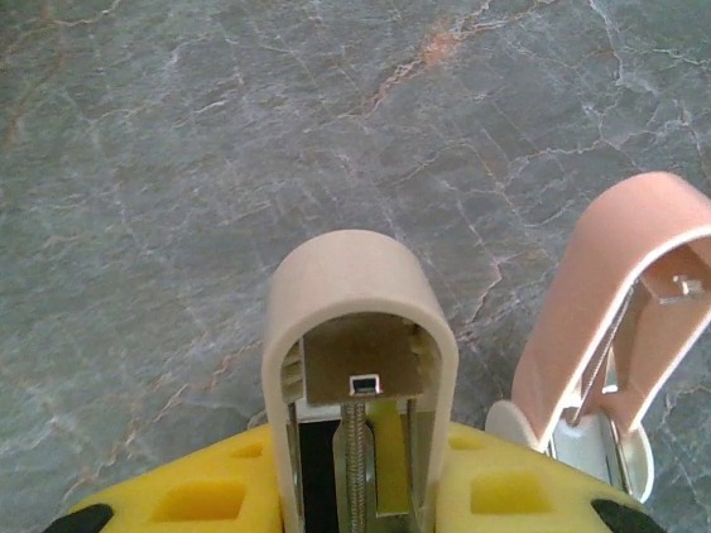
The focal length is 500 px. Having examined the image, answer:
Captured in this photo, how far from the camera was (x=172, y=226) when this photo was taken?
0.130 m

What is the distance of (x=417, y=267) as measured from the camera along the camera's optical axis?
0.062 meters

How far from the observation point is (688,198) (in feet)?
0.246

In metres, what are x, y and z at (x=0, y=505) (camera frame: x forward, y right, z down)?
(0.108, -0.078, 0.052)

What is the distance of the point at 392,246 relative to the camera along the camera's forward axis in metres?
0.061

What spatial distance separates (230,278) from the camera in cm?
12.8

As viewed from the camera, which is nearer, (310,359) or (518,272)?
(310,359)

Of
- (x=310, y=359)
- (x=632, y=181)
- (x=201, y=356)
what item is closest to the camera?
(x=310, y=359)

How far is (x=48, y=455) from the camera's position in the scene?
0.368 feet

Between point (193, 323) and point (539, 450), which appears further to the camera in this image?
point (193, 323)

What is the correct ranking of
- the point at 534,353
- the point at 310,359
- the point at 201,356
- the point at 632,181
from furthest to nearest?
the point at 201,356
the point at 534,353
the point at 632,181
the point at 310,359

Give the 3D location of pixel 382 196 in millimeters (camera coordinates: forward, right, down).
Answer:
(140, 7, -20)

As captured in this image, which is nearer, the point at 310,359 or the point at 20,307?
the point at 310,359

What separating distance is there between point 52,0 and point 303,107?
0.262 ft

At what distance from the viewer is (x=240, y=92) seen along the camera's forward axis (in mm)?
143

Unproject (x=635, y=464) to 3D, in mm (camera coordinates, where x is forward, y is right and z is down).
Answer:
(105, 60, 42)

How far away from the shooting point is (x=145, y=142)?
5.33 inches

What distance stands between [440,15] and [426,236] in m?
0.077

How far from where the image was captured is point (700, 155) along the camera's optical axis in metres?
0.159

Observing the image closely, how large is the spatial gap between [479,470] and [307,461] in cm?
2.4

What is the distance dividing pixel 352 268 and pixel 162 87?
113mm

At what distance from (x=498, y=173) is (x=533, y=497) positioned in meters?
0.099

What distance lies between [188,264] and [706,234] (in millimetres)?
110
